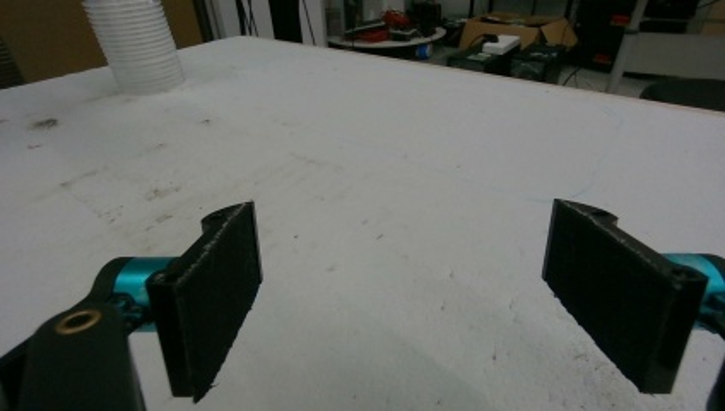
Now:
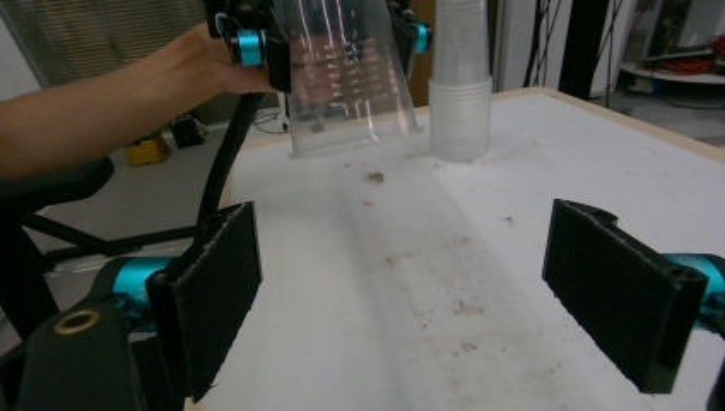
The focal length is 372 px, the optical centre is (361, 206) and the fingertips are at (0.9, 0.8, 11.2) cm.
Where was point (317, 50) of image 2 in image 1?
out of view
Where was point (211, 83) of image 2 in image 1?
out of view
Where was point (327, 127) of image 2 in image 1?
out of view
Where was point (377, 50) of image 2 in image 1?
out of view
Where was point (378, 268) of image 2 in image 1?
[50, 194]
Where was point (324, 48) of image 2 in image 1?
out of view
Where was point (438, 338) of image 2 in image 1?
[129, 224]
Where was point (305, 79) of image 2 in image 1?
out of view
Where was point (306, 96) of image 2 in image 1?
out of view
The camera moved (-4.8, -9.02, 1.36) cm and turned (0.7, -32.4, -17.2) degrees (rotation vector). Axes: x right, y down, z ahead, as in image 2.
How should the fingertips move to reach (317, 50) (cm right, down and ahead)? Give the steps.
Match in image 1: out of view, so can't triangulate
Depth ≈ 16.9 cm
Right of the camera = (x - centre x) × depth / focal length = (317 - 361) × 16.9 / 372 = -2.0 cm
Down from the camera = (y - centre y) × depth / focal length = (50 - 206) × 16.9 / 372 = -7.1 cm
Offset = (right, down, depth) - fingertips = (-2.0, -7.1, 16.9) - (0.9, 0.8, 11.2) = (-2.9, -7.9, 5.7) cm
Between the fingers? no
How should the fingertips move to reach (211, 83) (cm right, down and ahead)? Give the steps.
Match in image 1: out of view, so can't triangulate
Depth ≈ 31.2 cm
Right of the camera = (x - centre x) × depth / focal length = (211 - 361) × 31.2 / 372 = -12.6 cm
Down from the camera = (y - centre y) × depth / focal length = (83 - 206) × 31.2 / 372 = -10.3 cm
Offset = (right, down, depth) - fingertips = (-12.6, -10.3, 31.2) - (0.9, 0.8, 11.2) = (-13.5, -11.1, 20.0) cm
Between the fingers? no
